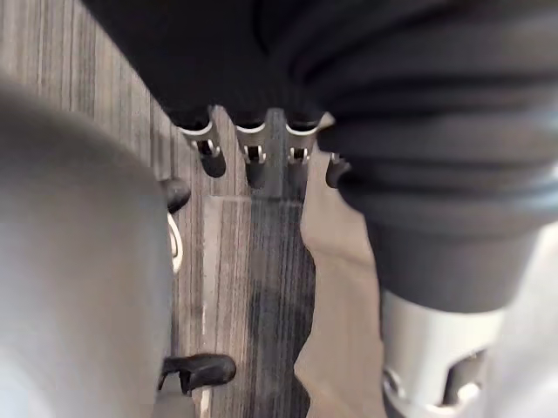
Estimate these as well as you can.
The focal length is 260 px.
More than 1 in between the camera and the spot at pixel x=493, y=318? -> yes
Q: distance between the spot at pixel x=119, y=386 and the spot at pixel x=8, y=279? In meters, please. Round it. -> ~0.06 m
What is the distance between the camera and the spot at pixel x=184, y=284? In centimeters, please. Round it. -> ~62 cm
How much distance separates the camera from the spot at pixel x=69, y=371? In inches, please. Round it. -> ~3 in
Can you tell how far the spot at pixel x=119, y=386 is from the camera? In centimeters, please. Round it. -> ~11 cm
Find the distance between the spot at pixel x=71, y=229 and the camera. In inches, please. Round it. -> ~4 in
